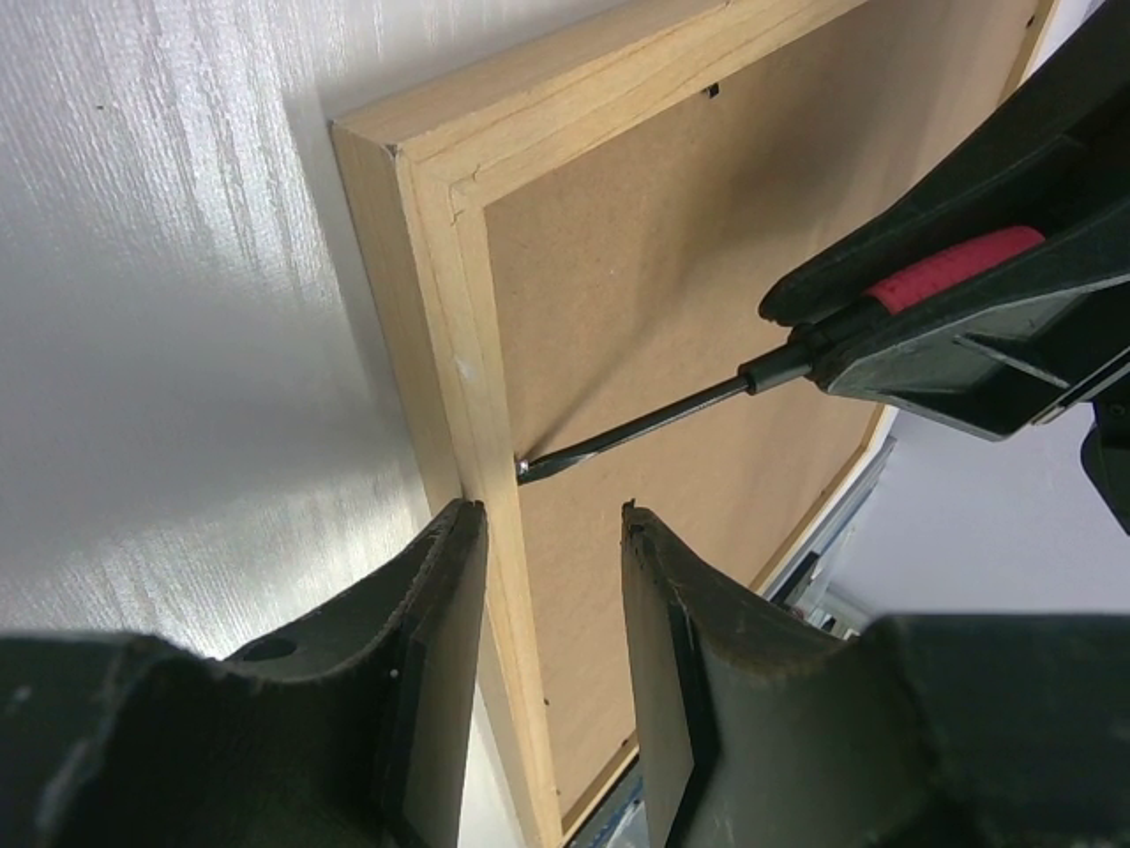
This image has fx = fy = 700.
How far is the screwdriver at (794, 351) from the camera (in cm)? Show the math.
Physical span ≈ 15.2 cm
Opposite edges: (533, 482), (1037, 231)
Apparent span = √((1037 − 533)² + (482 − 231)²) = 563 px
Distance from the camera = focal length × physical span / apparent span = 700 × 15.2 / 563 = 18.9 cm
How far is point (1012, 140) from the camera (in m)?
0.178
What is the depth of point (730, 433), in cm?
28.7
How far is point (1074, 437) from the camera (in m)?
0.700
